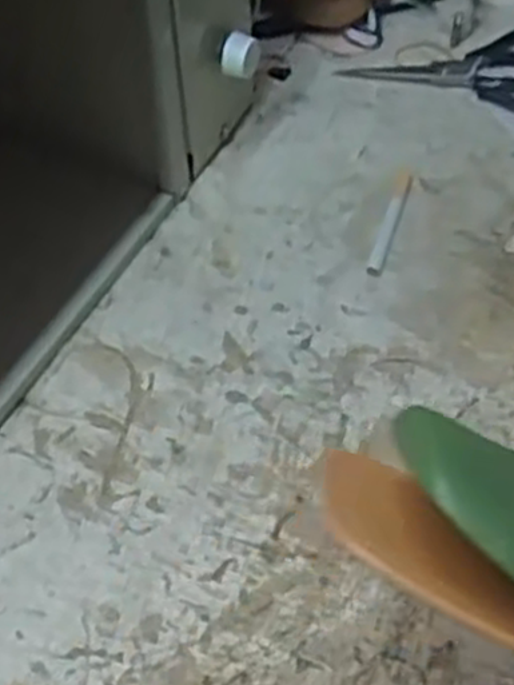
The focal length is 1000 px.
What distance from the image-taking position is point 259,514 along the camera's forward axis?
48.3 centimetres

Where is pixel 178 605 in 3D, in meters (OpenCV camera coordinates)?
(-0.035, 0.119, 0.458)

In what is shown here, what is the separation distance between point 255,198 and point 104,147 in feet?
0.30

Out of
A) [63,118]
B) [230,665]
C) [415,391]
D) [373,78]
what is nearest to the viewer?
[230,665]

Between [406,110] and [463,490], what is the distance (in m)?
0.39

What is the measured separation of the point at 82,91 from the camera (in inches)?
21.88

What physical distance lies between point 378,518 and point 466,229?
300mm

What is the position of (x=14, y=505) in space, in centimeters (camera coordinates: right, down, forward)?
(-11.6, 7.8, 49.2)

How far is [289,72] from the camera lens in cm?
68.0

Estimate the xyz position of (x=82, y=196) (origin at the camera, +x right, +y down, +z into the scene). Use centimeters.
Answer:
(-10.3, -8.6, 60.1)

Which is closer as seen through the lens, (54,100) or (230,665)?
(230,665)

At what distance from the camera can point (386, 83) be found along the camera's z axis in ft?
2.19

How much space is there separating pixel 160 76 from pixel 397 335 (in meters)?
0.19

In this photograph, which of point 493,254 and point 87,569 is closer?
point 87,569

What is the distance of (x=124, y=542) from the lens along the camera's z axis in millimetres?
478

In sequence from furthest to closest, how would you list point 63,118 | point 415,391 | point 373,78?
point 373,78, point 63,118, point 415,391

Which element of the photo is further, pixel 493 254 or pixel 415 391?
pixel 493 254

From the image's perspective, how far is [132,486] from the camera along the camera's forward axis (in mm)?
495

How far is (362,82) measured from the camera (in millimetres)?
669

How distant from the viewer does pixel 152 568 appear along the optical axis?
46.9 cm

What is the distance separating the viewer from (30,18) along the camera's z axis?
20.20 inches

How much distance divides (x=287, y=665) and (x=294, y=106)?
14.63 inches

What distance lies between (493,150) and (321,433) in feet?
0.76
